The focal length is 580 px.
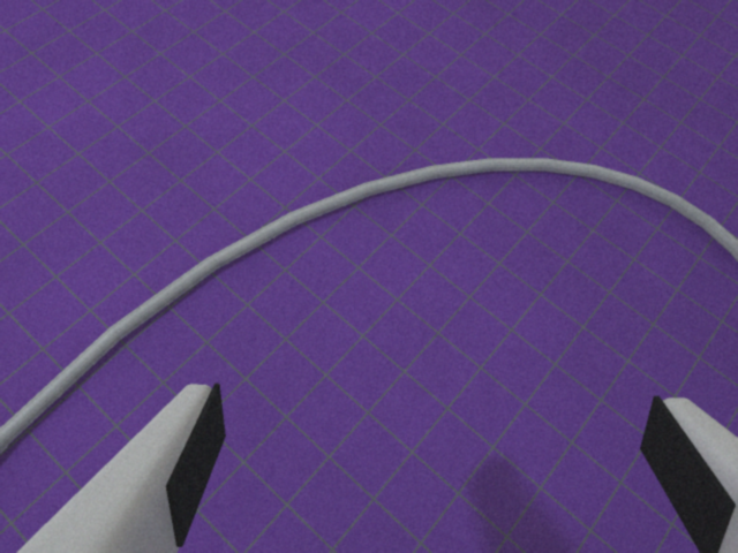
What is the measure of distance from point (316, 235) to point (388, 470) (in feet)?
0.322

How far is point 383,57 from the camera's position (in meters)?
0.288

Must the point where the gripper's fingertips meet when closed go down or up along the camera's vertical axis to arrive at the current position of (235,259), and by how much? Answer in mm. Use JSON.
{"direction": "up", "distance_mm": 34}

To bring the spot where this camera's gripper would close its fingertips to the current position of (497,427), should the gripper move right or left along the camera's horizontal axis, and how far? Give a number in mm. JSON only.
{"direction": "right", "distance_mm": 35}

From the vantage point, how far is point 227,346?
218 mm

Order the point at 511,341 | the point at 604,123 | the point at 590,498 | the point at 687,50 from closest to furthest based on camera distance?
the point at 590,498 < the point at 511,341 < the point at 604,123 < the point at 687,50

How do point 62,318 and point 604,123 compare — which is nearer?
point 62,318

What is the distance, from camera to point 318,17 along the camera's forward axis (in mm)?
296

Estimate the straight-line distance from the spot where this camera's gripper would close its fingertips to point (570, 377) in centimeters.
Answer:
12.9

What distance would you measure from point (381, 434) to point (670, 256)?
14.8 cm

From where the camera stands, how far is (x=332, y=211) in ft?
0.810

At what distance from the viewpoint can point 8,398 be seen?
204mm

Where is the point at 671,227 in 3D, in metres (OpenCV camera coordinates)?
(0.134, -0.022, 0.255)

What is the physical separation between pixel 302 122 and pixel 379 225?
0.064m

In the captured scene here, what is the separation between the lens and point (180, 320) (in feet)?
0.725

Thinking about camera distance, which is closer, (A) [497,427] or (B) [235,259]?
(A) [497,427]

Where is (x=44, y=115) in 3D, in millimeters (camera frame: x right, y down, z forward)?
(-145, -72, 258)

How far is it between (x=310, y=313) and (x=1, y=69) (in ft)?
0.621

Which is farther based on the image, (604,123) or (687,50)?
(687,50)

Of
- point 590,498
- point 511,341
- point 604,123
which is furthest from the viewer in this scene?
point 604,123

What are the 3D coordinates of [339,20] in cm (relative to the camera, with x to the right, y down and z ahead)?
(-1.5, -13.2, 29.7)

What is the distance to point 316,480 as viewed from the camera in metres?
0.199

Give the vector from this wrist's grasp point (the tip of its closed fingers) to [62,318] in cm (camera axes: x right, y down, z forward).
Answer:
(-12.8, -1.1, 10.7)

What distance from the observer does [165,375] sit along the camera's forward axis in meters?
0.212

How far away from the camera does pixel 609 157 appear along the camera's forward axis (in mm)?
270

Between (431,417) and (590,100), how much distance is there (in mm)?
179

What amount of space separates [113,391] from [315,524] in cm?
8.6
